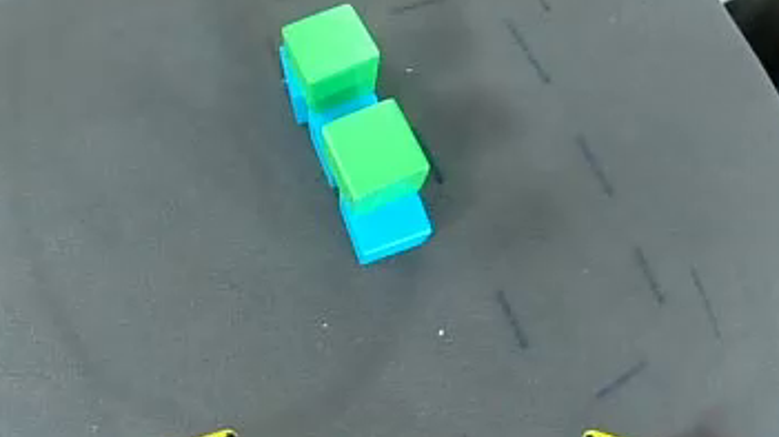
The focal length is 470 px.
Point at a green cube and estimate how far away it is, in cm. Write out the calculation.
Position in the image: (371, 145)
Endpoints: (334, 171), (417, 138)
Size in pixels = sqrt((417 - 334)**2 + (171 - 138)**2) = 89 px
True size ~ 3.1 cm
Depth = focal length * true size / size in pixels = 470 * 3.1 / 89 = 16.4 cm
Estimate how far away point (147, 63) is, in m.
0.205
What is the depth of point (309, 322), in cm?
20.5
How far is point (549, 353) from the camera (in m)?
0.220
